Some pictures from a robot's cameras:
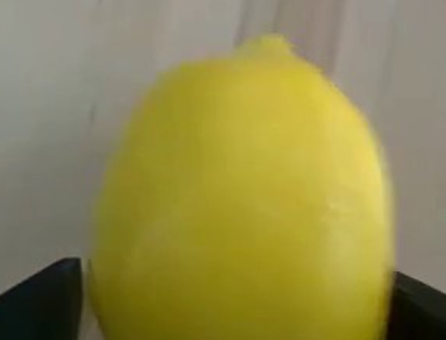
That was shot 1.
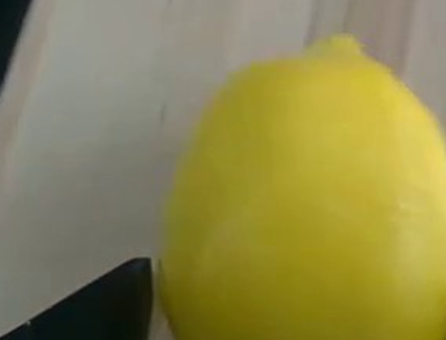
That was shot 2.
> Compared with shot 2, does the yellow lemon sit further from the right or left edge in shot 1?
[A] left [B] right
[B] right
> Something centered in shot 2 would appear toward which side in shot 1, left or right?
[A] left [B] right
[A] left
